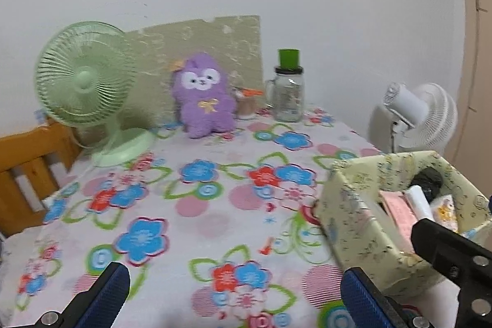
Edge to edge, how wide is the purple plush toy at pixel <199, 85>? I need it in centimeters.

12.2 cm

